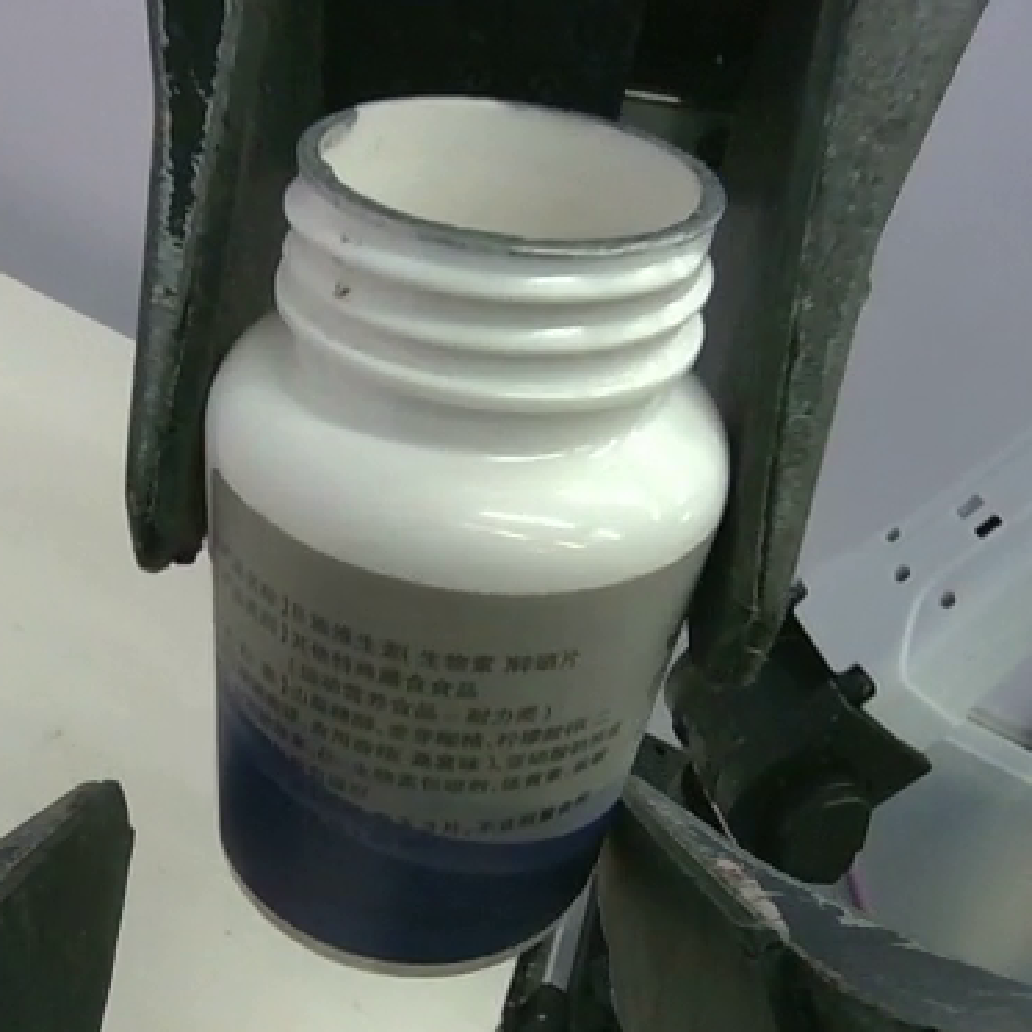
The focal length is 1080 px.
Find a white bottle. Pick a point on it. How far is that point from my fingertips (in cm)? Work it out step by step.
Where the fingertips would meet: at (356, 802), depth ≈ 14.9 cm
White bottle: at (455, 554), depth ≈ 8.4 cm
Forward = object depth − fingertip depth = 8.4 − 14.9 = -6.5 cm
Right of the fingertips ≈ 0.9 cm
Down from the fingertips ≈ -2.8 cm
Straight-line distance = √(forward² + right² + down²) = √((-6.5)² + 0.9² + (-2.8)²) = 7.1 cm
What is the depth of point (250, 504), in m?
0.091
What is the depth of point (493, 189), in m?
0.094
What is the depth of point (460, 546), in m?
0.084
